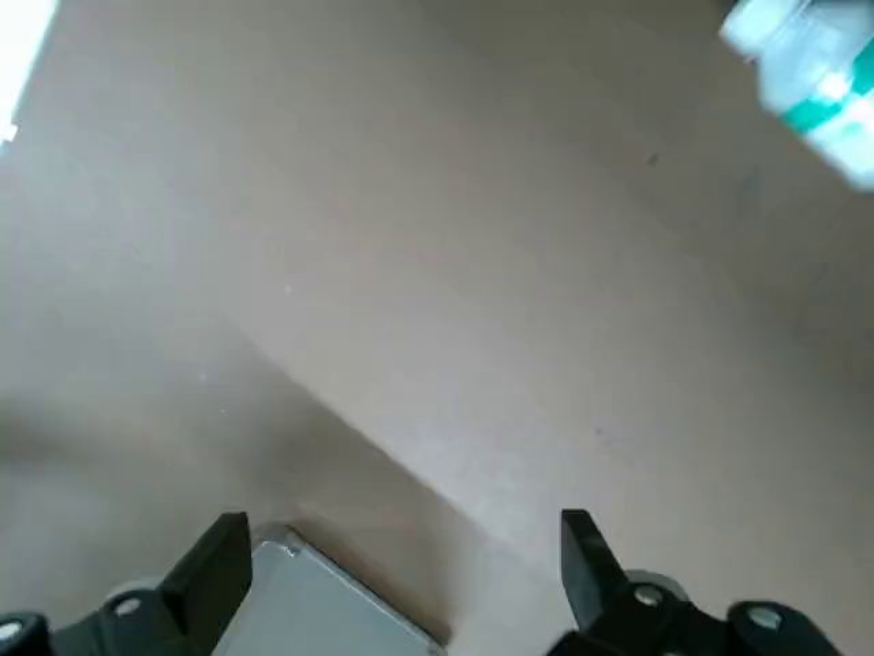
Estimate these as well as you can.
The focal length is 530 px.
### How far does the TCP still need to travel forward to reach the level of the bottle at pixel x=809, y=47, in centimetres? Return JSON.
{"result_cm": 8.4}

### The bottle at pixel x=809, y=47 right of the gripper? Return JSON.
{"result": true}

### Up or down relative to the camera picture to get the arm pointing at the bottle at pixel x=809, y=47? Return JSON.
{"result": "up"}

